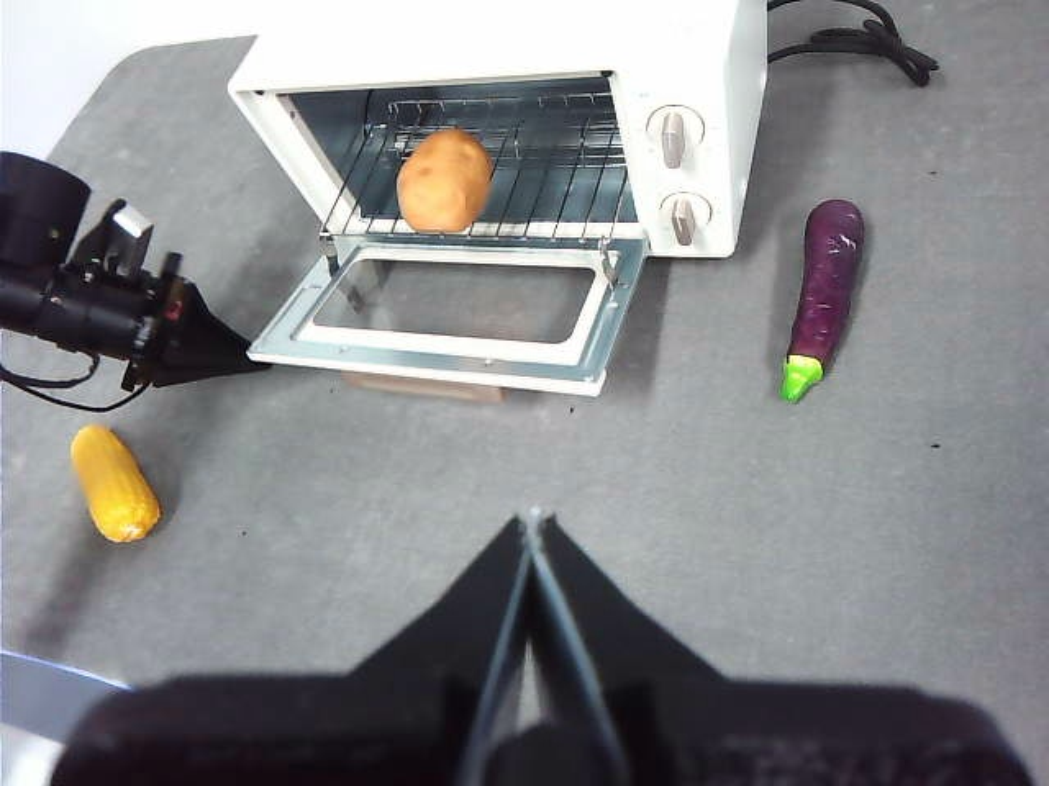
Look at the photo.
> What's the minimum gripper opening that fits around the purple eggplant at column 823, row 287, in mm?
I'd estimate 38 millimeters.
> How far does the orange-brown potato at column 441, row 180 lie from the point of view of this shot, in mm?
I'd estimate 529 millimeters.
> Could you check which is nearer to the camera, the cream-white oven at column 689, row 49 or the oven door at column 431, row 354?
The cream-white oven is in front.
